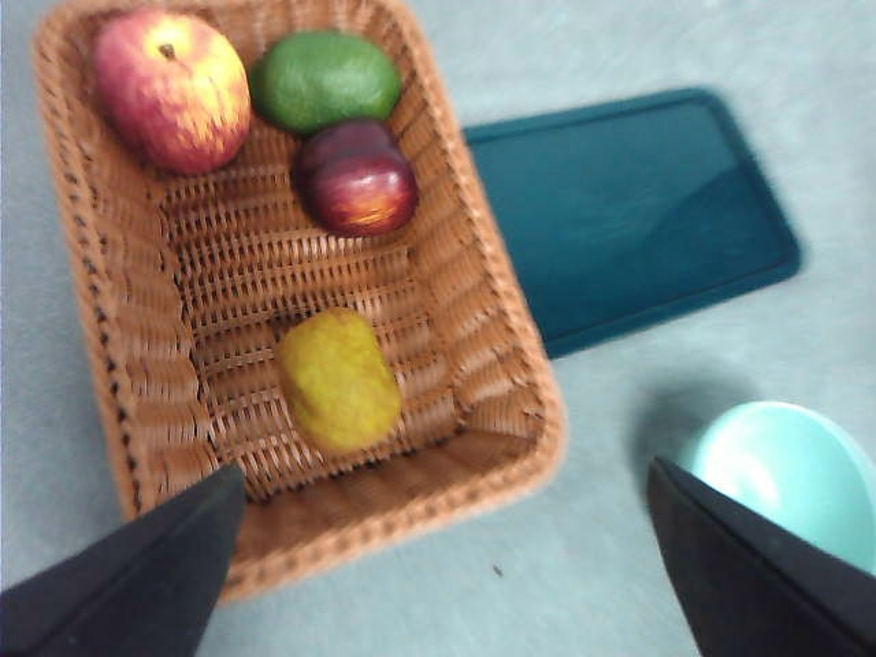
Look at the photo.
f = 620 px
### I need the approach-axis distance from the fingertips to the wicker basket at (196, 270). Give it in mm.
216

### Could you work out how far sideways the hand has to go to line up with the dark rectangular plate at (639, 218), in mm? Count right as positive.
131

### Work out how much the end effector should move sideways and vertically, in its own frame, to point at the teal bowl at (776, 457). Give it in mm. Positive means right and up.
202, -139

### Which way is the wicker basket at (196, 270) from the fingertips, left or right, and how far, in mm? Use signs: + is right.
-135

